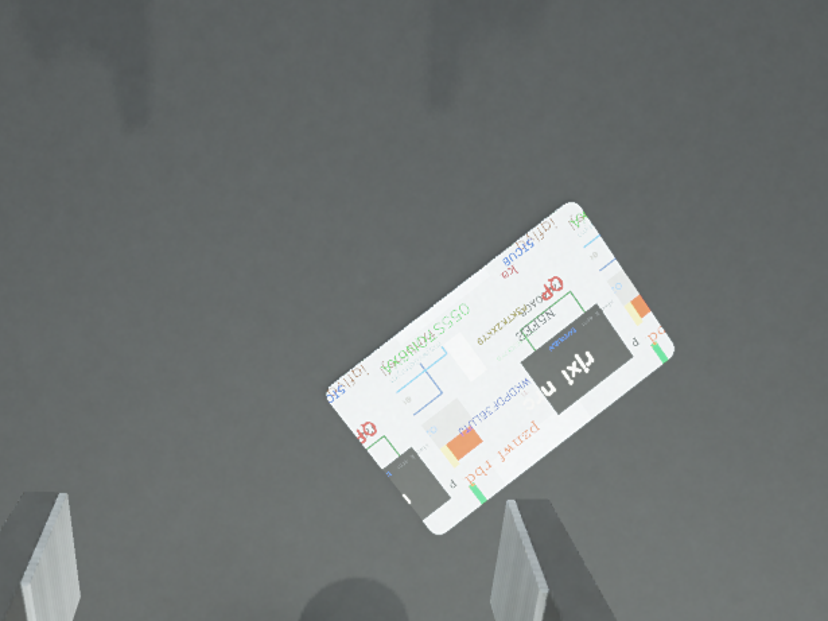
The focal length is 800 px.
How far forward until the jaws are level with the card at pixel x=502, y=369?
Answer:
Roughly 9.6 cm
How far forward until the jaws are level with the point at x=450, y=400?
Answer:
Roughly 9.2 cm
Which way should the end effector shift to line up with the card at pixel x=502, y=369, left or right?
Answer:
Right
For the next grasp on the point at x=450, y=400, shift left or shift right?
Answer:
Right
